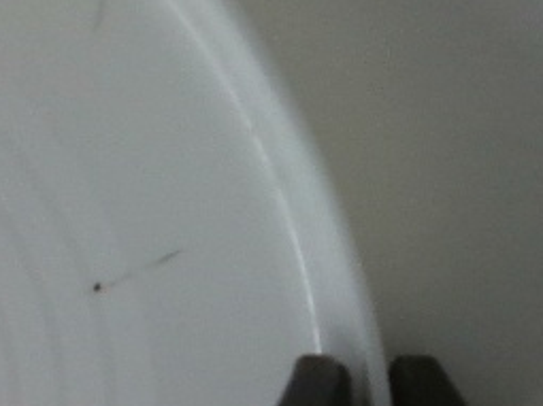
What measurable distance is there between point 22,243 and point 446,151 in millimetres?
59

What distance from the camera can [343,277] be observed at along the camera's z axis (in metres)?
0.130

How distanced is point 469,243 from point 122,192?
4.6cm

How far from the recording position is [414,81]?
4.91 inches

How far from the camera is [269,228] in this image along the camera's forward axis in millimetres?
126

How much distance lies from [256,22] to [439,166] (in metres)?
0.031

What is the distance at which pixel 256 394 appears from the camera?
10.5 cm

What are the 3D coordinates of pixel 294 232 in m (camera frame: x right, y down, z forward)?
(0.003, 0.004, 0.128)

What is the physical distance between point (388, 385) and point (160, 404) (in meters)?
0.033

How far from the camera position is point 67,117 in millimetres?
128

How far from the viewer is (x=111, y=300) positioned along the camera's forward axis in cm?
13.3

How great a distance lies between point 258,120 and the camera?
5.00 inches

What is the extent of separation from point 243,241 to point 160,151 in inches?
0.63

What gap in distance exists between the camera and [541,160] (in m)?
0.122

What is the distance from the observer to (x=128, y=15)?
0.124 metres

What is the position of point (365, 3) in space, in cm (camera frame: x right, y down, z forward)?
(1.2, -2.6, 12.5)

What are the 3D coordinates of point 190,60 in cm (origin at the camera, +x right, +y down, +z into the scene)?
(-1.0, -1.8, 12.4)

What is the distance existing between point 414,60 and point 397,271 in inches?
1.13
